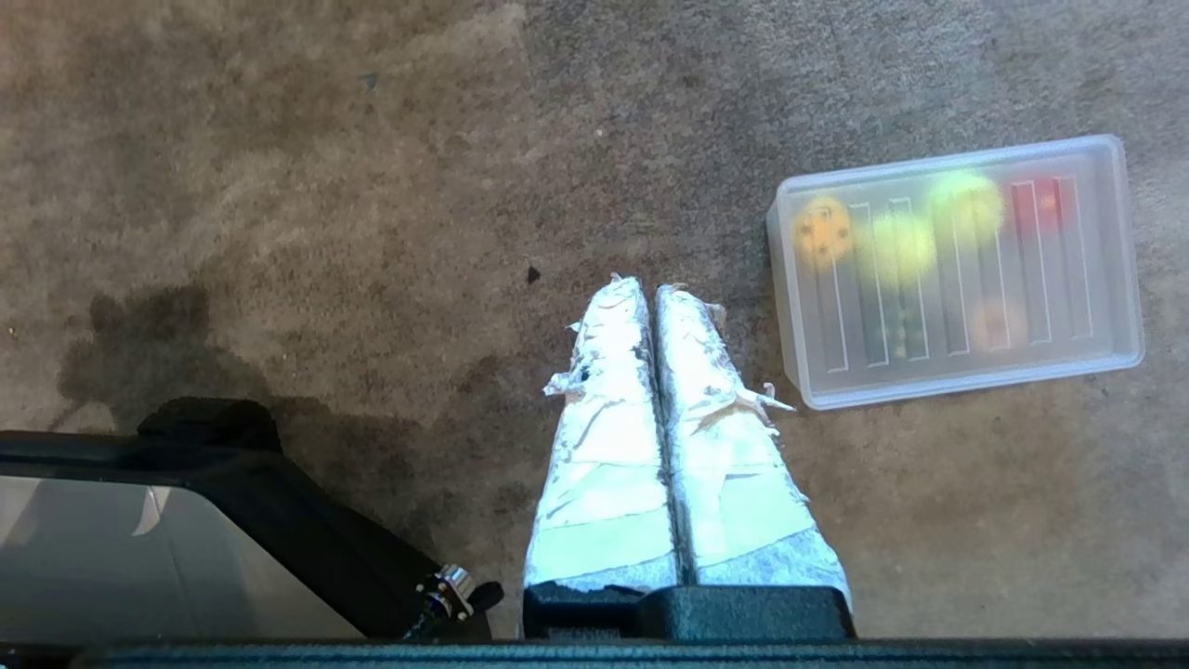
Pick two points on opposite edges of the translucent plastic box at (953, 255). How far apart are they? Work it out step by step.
Actual size ≈ 18.7 cm
Edges: (940, 157), (971, 389)
Size in the image = √((971 − 940)² + (389 − 157)²) = 234 px
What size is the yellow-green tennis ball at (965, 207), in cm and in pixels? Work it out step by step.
Actual size ≈ 6.0 cm
Edges: (930, 207), (1003, 207)
Size in the image = 1003 − 930 = 73 px
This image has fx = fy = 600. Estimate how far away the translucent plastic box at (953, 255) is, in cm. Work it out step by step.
Depth = focal length × actual size ÷ size in the image = 600 × 18.7 ÷ 234 = 47.9 cm
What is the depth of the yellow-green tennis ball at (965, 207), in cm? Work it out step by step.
Depth = focal length × actual size ÷ size in the image = 600 × 6.0 ÷ 73 = 49.3 cm
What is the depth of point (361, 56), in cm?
54.4
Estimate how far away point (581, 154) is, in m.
0.545
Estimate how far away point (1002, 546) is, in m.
0.562
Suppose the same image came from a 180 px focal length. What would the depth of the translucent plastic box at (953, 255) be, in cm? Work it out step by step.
Depth = focal length × actual size ÷ size in the image = 180 × 18.7 ÷ 234 = 14.4 cm
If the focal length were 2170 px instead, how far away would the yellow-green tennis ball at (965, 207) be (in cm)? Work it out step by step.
Depth = focal length × actual size ÷ size in the image = 2170 × 6.0 ÷ 73 = 178.4 cm
